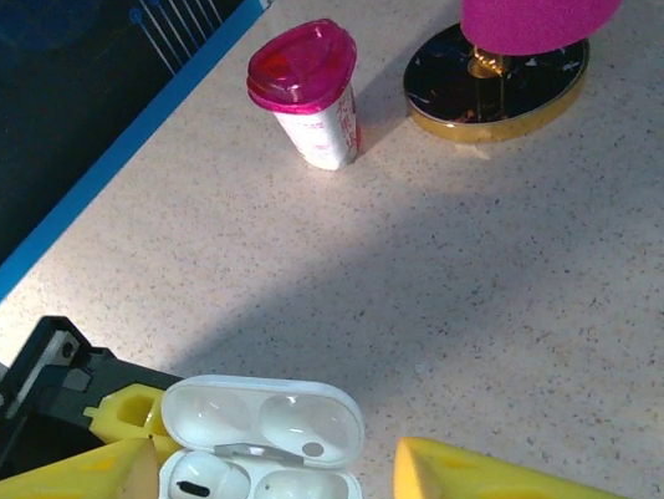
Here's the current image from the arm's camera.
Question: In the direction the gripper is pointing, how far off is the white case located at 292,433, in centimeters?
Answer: 3.2 cm.

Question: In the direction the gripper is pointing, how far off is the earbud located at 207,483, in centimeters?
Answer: 2.4 cm.

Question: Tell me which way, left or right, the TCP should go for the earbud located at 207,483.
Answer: Left.

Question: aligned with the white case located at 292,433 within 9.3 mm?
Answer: No.

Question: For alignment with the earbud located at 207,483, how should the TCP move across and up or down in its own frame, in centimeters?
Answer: Left 1.8 cm, down 3.3 cm.

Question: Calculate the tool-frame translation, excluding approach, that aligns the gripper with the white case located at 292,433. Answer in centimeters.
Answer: Right 0.5 cm, down 2.3 cm.

